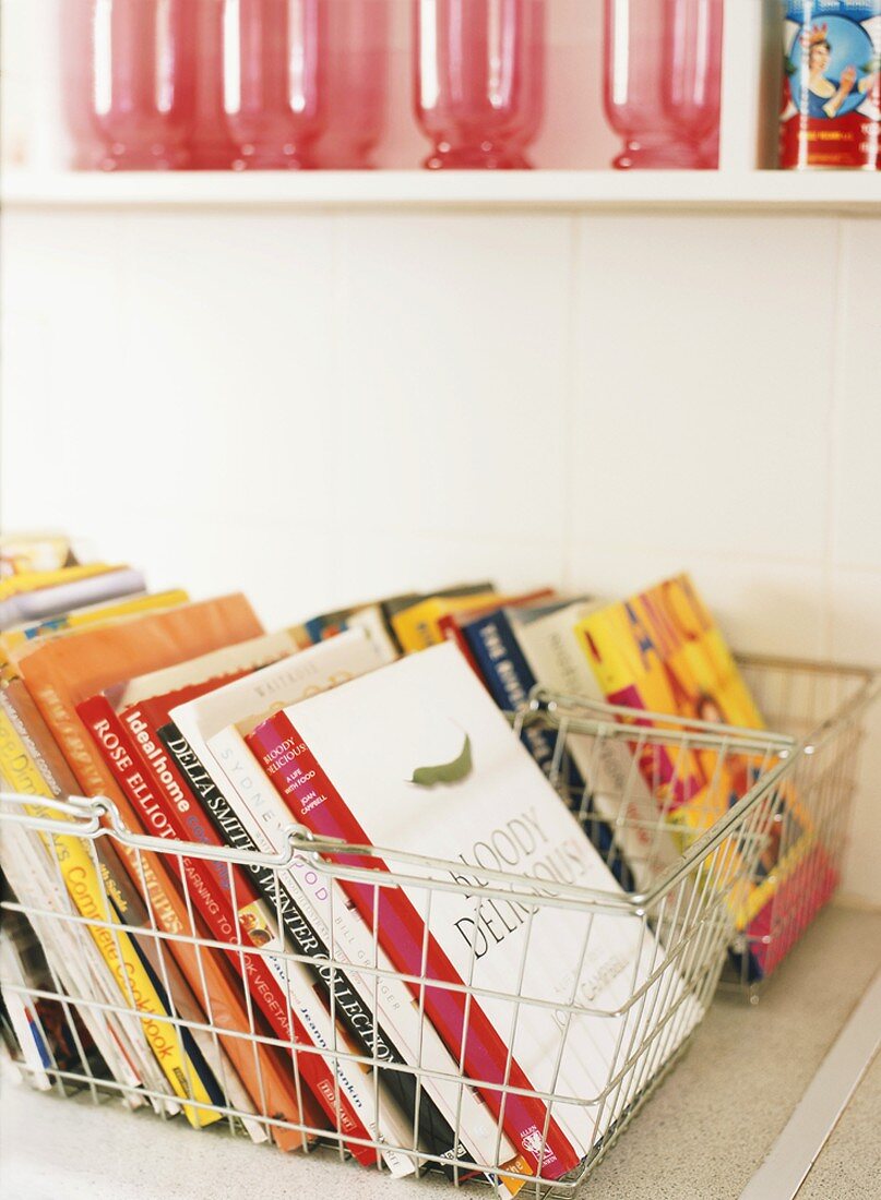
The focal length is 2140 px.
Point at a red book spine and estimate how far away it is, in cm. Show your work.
Pixel: (214, 900)
Opposite edges: (95, 698), (372, 1163)
Span in the image = √((372 − 95)² + (1163 − 698)²) = 541 px
Physical span ≈ 25.6 cm
Depth = focal length × physical span / span in the image = 2140 × 25.6 / 541 = 101.3 cm
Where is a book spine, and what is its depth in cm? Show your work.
Pixel: (178, 922)
Opposite edges: (44, 672), (302, 1148)
Span in the image = √((302 − 44)² + (1148 − 672)²) = 541 px
Physical span ≈ 26.0 cm
Depth = focal length × physical span / span in the image = 2140 × 26.0 / 541 = 102.8 cm
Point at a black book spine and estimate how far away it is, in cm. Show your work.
Pixel: (321, 961)
Opposite edges: (162, 728), (450, 1177)
Span in the image = √((450 − 162)² + (1177 − 728)²) = 533 px
Physical span ≈ 24.9 cm
Depth = focal length × physical span / span in the image = 2140 × 24.9 / 533 = 100.0 cm
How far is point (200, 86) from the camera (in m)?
1.302
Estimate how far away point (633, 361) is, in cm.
133.5
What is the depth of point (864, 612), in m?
1.293
